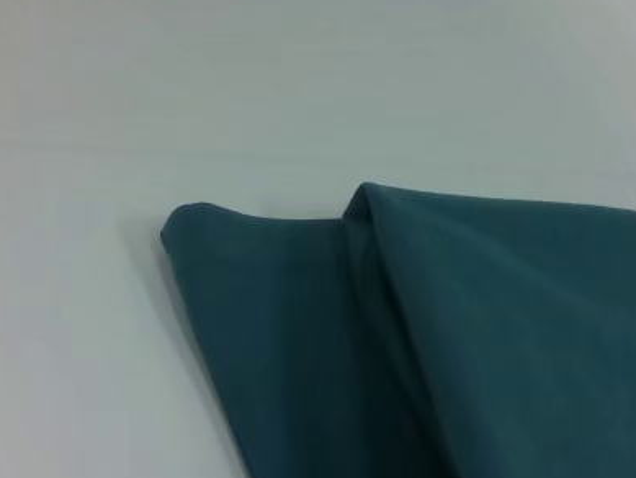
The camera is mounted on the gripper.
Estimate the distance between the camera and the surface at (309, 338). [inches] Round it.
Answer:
12 inches
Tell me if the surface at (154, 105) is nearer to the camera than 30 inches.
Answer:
Yes
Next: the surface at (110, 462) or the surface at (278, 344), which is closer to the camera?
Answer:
The surface at (110, 462)
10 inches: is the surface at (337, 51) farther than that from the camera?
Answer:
Yes
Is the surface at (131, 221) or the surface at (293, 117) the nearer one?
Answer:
The surface at (131, 221)
